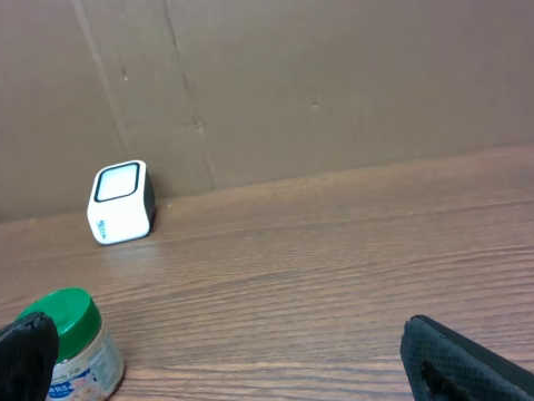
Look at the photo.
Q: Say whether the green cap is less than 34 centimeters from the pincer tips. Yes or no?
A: Yes
